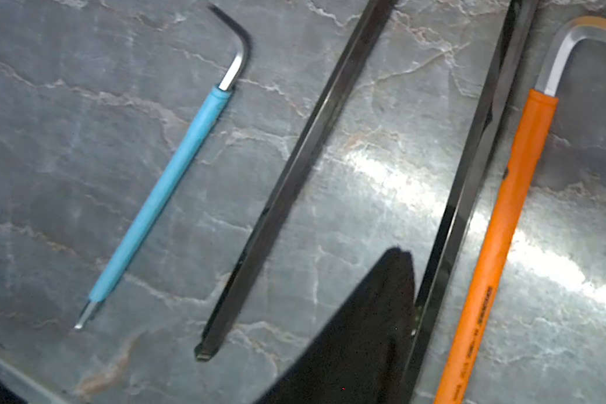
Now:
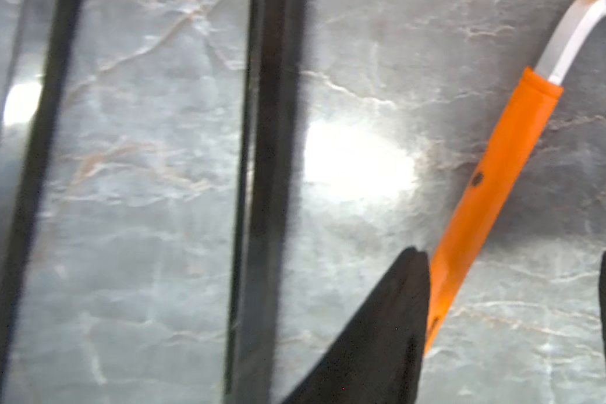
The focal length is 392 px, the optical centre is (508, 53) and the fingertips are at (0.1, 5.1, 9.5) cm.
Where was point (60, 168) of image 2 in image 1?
[335, 138]
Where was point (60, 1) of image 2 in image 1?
[366, 29]
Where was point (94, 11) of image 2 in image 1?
[385, 40]
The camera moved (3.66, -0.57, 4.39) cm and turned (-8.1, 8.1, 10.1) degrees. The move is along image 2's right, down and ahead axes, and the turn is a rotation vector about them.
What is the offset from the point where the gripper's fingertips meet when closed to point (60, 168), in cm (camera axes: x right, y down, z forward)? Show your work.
In image 1: (335, 138)
Lens distortion: small
Without the rotation = (335, 138) rotated by (8.1, -8.1, -10.1) degrees = (284, 121)
Shift in x = 284 - 60 = 224 px
Pixels from centre = 284 - 508 = -224 px
Depth = (focal length * move right - pixels from centre * move ahead) / shift = (392 * 3.66 - (-224) * 4.39) / 224 = (1434.72 - (-983.36)) / 224 = 2418.08 / 224 = 10.8 cm
Right of the camera: about -12.4 cm
Down from the camera: about 3.0 cm
Offset = (right, down, depth) - fingertips = (-12.4, 3.0, 10.8) - (0.1, 5.1, 9.5) = (-12.5, -2.1, 1.3) cm
Between the fingers? no
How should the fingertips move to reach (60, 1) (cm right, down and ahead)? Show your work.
In image 1: (366, 29)
Lens distortion: small
Without the rotation = (366, 29) rotated by (8.1, -8.1, -10.1) degrees = (290, 2)
Shift in x = 290 - 60 = 230 px
Pixels from centre = 290 - 508 = -218 px
Depth = (focal length * move right - pixels from centre * move ahead) / shift = (392 * 3.66 - (-218) * 4.39) / 230 = (1434.72 - (-957.02)) / 230 = 2391.74 / 230 = 10.4 cm
Right of the camera = (x - centre x) * depth / focal length = (60 - 508) * 10.4 / 392 = -11.9 cm
Down from the camera = (y - centre y) * depth / focal length = (1 - 53) * 10.4 / 392 = -1.4 cm
Offset = (right, down, depth) - fingertips = (-11.9, -1.4, 10.4) - (0.1, 5.1, 9.5) = (-12.0, -6.5, 0.9) cm
Between the fingers? no
